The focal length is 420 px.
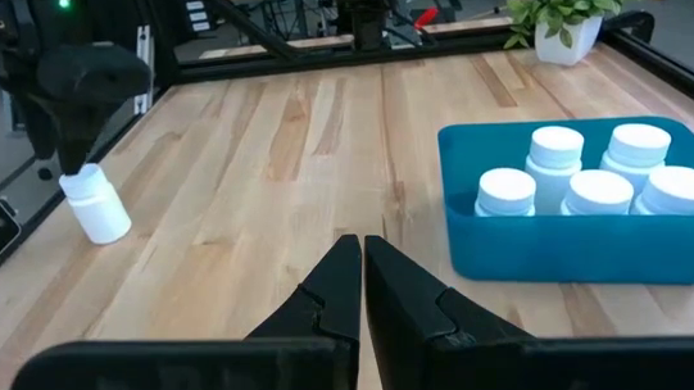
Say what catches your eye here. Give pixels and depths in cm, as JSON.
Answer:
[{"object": "basket", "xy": [589, 250], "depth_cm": 27.9}]

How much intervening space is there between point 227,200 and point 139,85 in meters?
0.162

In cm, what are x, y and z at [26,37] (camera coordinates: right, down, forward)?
(-23.0, -11.3, 28.5)

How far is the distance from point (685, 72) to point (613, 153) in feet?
0.970

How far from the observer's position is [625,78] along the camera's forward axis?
55.8 cm

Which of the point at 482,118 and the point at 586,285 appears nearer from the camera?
the point at 586,285

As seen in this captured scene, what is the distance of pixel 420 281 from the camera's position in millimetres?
78

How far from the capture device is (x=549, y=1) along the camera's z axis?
55.1 centimetres

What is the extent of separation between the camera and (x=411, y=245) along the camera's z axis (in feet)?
1.167

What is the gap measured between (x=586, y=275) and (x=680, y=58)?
9.727ft

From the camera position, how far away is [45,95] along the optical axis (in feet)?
0.962

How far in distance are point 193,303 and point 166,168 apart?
0.232 metres

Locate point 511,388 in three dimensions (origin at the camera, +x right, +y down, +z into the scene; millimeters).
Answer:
(14, 17, 37)

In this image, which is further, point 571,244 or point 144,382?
point 571,244

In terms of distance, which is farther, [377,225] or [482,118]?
[482,118]

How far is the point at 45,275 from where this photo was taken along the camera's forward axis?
370 millimetres

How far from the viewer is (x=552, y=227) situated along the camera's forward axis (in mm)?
268

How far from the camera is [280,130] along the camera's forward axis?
551mm
